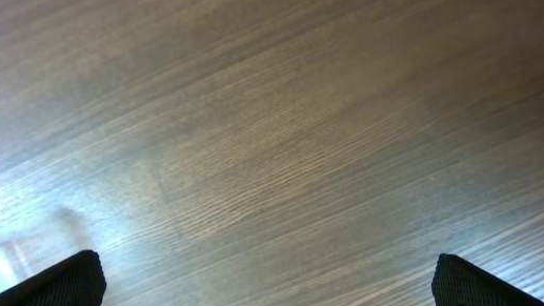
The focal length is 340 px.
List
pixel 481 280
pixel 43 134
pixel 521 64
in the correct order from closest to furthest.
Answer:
pixel 481 280
pixel 521 64
pixel 43 134

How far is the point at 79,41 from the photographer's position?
339 millimetres

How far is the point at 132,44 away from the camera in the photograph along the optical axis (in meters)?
0.337

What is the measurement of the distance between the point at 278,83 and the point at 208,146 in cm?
9.2

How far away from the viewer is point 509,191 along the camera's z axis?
12.68 inches

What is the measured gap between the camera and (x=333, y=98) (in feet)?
1.076

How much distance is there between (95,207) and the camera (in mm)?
343

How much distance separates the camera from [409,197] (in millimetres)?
327

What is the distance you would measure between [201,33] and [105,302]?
287 millimetres

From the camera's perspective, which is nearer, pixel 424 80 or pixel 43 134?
pixel 424 80

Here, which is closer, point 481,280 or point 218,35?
point 481,280

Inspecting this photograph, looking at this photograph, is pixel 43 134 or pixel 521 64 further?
pixel 43 134

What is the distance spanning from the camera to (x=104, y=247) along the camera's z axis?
344mm

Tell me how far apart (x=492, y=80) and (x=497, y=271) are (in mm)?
181

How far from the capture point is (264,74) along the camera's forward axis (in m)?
0.331

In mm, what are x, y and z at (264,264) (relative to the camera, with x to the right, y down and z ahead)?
(-7, 109, 336)

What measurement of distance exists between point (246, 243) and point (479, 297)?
27.5cm

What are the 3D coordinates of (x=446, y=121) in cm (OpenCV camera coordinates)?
(16.6, -3.0, 32.3)

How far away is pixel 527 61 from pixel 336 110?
185 mm

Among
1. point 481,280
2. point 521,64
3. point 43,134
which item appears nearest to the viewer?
point 481,280

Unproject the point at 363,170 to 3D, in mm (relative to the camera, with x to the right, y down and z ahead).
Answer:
(88, 17, 328)

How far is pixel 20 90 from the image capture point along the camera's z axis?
34.4 centimetres

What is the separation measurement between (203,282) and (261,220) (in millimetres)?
85
